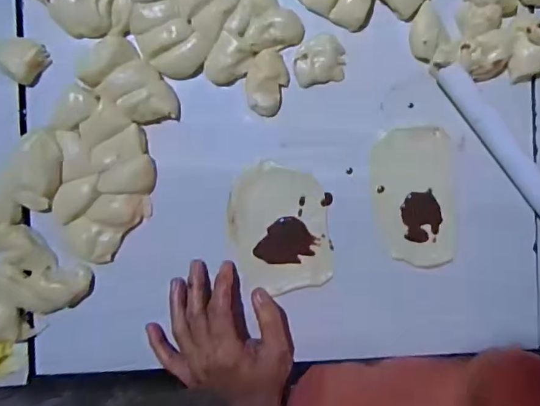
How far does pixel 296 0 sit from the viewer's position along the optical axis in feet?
1.354

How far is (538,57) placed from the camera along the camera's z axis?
1.284ft

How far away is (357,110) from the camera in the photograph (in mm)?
430

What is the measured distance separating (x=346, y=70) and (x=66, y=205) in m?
0.295

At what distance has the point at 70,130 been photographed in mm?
444

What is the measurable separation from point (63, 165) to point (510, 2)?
1.480 feet

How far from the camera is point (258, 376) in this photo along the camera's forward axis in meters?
0.443

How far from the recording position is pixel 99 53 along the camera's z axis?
1.465 feet

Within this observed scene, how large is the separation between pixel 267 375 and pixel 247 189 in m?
0.173

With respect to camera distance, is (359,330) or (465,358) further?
(359,330)

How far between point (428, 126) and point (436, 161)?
3.6cm

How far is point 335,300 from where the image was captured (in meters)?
0.460

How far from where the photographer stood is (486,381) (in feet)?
1.211

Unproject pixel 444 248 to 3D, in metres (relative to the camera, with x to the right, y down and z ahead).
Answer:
(0.177, 0.045, 0.441)

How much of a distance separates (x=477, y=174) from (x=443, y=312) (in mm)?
144

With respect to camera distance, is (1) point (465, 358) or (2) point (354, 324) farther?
(2) point (354, 324)

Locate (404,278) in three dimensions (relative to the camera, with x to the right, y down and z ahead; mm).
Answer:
(138, 75, 453)

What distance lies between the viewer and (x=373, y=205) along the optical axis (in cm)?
44.2

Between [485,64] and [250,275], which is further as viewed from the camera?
[250,275]

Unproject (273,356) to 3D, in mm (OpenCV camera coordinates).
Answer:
(7, 141, 448)

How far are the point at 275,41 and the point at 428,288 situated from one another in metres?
0.289
